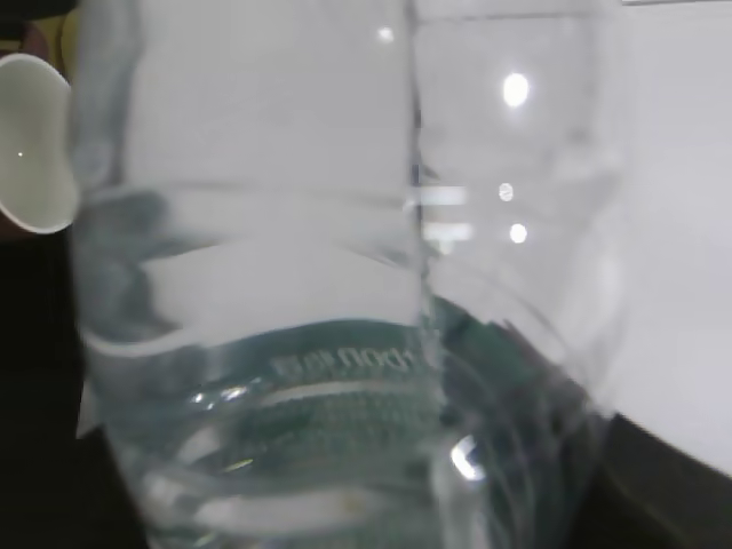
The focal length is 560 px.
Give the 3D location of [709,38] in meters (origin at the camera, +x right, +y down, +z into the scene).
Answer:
(0.239, -0.151, 0.396)

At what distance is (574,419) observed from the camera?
8.1 cm

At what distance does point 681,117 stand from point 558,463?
15.27 inches

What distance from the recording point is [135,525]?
69mm

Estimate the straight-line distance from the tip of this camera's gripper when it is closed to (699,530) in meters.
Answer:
0.075

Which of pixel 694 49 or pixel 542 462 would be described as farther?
pixel 694 49

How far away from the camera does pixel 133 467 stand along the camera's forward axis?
2.87 inches

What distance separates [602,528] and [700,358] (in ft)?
1.194

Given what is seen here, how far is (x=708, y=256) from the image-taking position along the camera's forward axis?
376 millimetres

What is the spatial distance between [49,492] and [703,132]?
43.1cm

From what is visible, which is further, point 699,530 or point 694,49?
point 694,49

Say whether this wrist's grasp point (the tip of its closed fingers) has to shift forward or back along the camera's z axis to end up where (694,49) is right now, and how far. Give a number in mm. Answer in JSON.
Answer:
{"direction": "forward", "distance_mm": 275}

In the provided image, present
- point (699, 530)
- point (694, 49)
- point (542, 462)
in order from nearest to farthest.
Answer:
point (699, 530) < point (542, 462) < point (694, 49)

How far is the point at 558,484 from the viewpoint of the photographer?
7.5 cm

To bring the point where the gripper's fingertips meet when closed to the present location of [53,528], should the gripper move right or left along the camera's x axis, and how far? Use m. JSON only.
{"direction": "left", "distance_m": 0.031}

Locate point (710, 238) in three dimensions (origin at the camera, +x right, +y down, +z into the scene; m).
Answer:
(0.228, -0.010, 0.377)

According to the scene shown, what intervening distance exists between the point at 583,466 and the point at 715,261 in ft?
1.207

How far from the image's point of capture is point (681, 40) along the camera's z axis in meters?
0.398

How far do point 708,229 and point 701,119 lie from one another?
0.077 meters

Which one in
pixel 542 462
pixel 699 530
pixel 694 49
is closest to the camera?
pixel 699 530

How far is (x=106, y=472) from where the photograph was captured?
0.232ft

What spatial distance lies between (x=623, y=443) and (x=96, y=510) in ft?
0.212

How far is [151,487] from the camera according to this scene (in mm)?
75

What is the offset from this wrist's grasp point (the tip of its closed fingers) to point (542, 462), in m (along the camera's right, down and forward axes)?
(0.026, 0.005, -0.039)

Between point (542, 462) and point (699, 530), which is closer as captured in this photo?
point (699, 530)

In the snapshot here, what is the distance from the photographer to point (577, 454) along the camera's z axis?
2.83 inches

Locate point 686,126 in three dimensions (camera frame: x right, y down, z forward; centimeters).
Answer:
(21.9, -8.7, 38.9)
